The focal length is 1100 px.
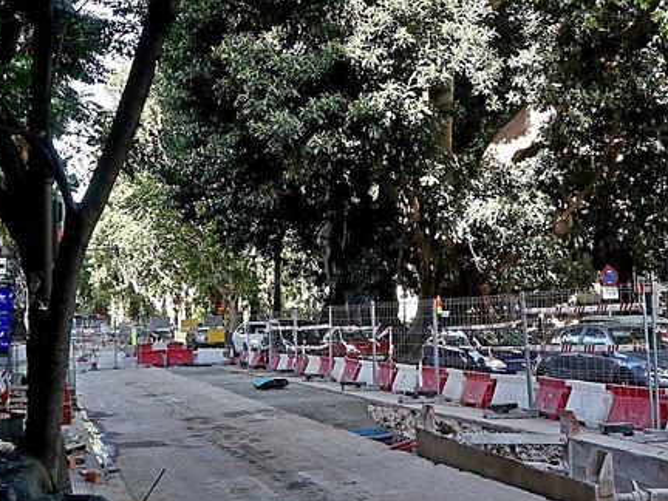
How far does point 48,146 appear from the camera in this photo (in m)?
9.04

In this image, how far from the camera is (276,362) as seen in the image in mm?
33153

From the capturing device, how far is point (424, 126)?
22.4m

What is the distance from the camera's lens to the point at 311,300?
39495 millimetres

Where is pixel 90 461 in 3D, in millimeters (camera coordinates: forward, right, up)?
(12267, -2711, -2335)

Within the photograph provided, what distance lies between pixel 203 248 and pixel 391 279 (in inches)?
741

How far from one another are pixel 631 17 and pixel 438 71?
4.84 m

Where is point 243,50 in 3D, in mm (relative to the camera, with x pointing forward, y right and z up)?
(22655, -1889, 4164)

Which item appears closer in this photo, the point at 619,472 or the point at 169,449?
the point at 619,472

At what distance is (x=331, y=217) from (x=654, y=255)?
7.24 metres

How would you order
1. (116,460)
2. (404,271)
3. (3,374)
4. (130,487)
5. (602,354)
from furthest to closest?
(404,271) > (3,374) > (602,354) > (116,460) > (130,487)

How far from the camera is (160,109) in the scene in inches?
1116

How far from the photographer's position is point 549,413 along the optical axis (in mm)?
16223

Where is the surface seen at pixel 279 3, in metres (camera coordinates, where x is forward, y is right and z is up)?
(22.42, -1.14, 5.08)

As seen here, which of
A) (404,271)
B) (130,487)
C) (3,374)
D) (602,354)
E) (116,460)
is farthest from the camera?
(404,271)

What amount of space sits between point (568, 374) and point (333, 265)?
11.5 m

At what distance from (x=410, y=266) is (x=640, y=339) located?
11.8 meters

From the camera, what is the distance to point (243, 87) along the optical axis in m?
22.9

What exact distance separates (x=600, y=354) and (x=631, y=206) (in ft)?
29.5

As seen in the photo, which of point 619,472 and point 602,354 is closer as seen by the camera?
point 619,472

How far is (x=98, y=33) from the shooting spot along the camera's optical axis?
11.3 metres

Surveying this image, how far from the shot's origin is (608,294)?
603 inches

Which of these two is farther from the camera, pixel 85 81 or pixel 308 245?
pixel 308 245
